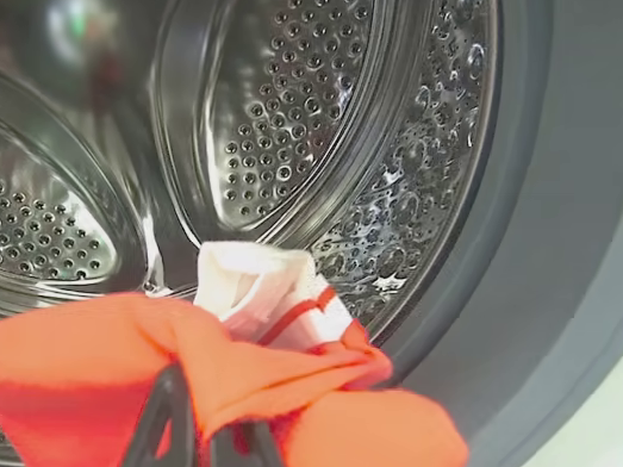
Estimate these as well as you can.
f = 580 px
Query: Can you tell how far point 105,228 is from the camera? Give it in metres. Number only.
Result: 0.480
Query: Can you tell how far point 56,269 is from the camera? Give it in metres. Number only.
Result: 0.481
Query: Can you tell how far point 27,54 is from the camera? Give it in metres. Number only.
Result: 0.401
